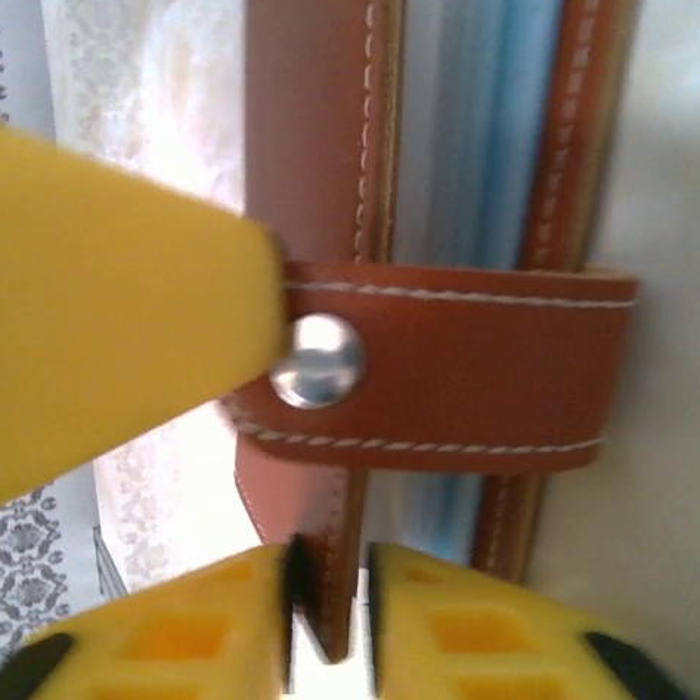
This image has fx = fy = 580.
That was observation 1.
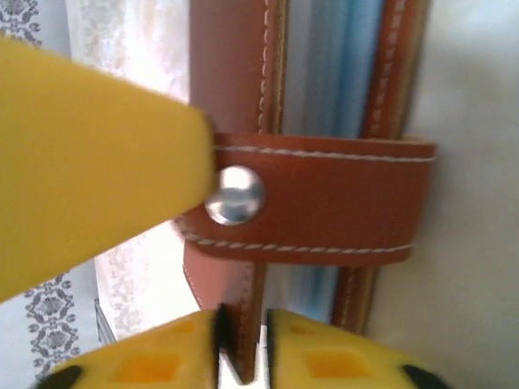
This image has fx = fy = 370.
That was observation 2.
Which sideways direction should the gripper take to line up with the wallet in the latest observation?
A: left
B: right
B
